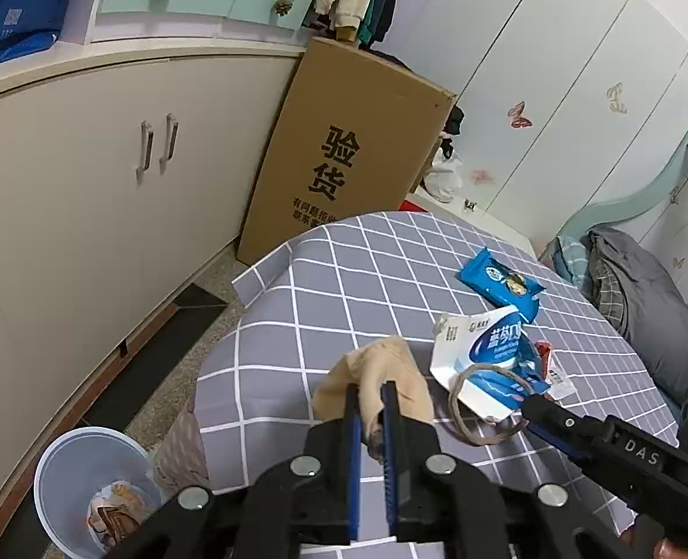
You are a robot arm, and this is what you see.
How much farther into the scene does the spot at pixel (x=509, y=23) lie than the spot at pixel (x=192, y=379)? Answer: 26.5 cm, approximately.
ok so the spot at pixel (x=155, y=240) and the spot at pixel (x=71, y=162), which one is further away from the camera in this shot Answer: The spot at pixel (x=155, y=240) is the farther one.
Who's farther from the camera here, the spot at pixel (x=558, y=61) or the spot at pixel (x=88, y=135)? Answer: The spot at pixel (x=558, y=61) is further.
